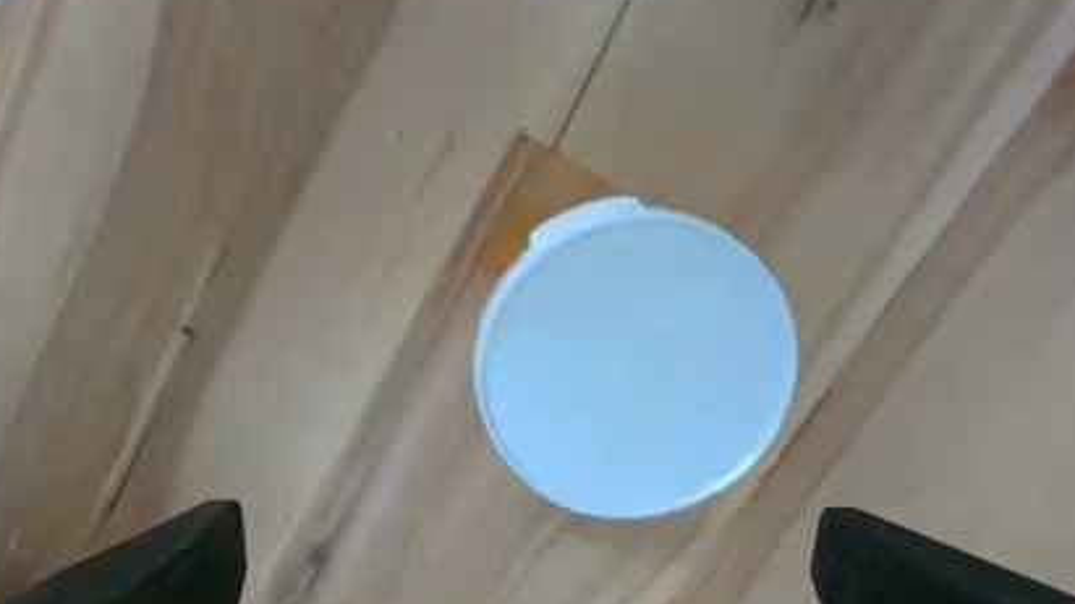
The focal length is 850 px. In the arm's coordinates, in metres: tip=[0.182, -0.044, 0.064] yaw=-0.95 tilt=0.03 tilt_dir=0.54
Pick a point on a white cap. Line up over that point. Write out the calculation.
White cap: at (636, 330)
Where the gripper would land: (540, 497)
Offset right in the image ≈ 0.013 m
Offset up in the image ≈ 0.025 m
Image right, in the arm's axes = (cos(yaw), sin(yaw)) = (cos(-0.95), sin(-0.95)) = (0.582, -0.813)
Image up, in the arm's axes = (-sin(yaw), cos(yaw)) = (0.813, 0.582)
Move = offset right * image right + offset up * image up = 0.013 * (0.582, -0.813) + 0.025 * (0.813, 0.582) = (0.028, 0.004) m
Goal = tip + move = (0.182, -0.044) + (0.028, 0.004) = (0.210, -0.040) m
Length of the move = sqrt(0.028^2 + 0.004^2) = 0.028 m
Lined up to begin with (within 0.02 m)? 0.028 >= 0.02, so no
